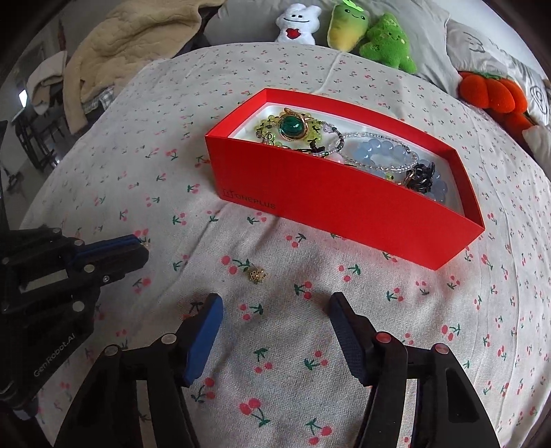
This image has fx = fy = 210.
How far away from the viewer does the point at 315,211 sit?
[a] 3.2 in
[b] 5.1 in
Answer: b
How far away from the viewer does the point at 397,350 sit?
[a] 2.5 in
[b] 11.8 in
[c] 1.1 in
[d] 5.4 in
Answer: a
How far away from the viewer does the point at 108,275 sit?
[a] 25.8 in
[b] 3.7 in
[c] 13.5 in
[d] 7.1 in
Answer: b
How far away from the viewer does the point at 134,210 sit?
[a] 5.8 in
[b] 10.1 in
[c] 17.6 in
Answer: a
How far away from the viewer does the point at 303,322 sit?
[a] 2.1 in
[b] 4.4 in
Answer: b
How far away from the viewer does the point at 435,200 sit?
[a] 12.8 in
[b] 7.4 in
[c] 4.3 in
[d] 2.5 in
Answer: c
